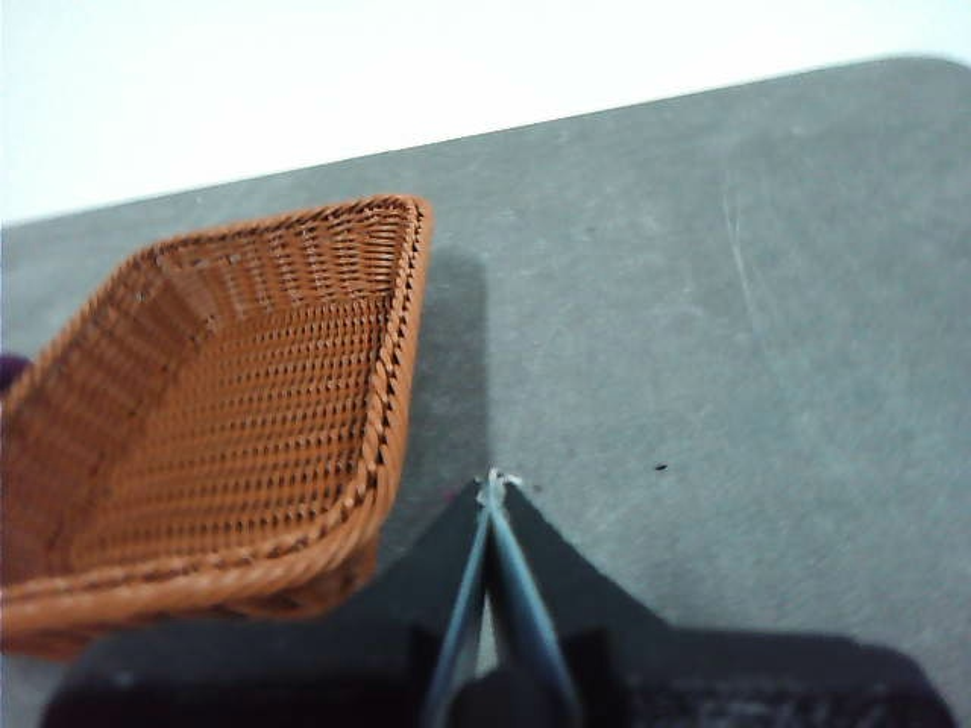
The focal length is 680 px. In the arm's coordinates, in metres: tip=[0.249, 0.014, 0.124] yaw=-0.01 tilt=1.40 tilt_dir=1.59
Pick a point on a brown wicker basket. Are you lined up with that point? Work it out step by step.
Brown wicker basket: pixel (204, 436)
Where the gripper would land if it went straight down: below the image
Error right in the image ≈ -0.166 m
Error up in the image ≈ 0.172 m
Image right, in the arm's axes = (cos(yaw), sin(yaw)) = (cos(-0.01), sin(-0.01)) = (1.000, -0.010)
Image up, in the arm's axes = (-sin(yaw), cos(yaw)) = (0.010, 1.000)
Move = error right · image right + error up · image up = -0.166 · (1.000, -0.010) + 0.172 · (0.010, 1.000) = (-0.164, 0.174) m
Target = tip + move = (0.249, 0.014) + (-0.164, 0.174) = (0.085, 0.188) m
Distance to move = √((-0.164)² + 0.174²) = 0.239 m
Lined up (within 0.02 m)? 0.239 ≥ 0.02, so no
